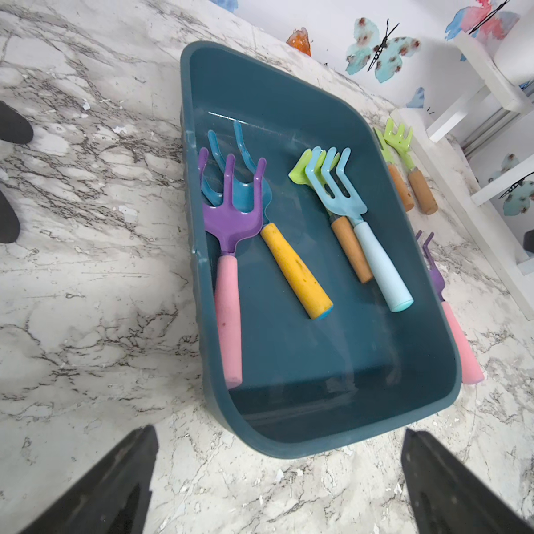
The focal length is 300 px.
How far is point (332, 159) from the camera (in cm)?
39.7
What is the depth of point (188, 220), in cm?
27.6
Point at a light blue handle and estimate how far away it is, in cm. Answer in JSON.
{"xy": [387, 277], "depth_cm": 32.5}
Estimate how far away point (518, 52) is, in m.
0.52
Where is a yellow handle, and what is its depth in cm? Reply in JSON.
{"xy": [316, 303], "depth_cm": 28.4}
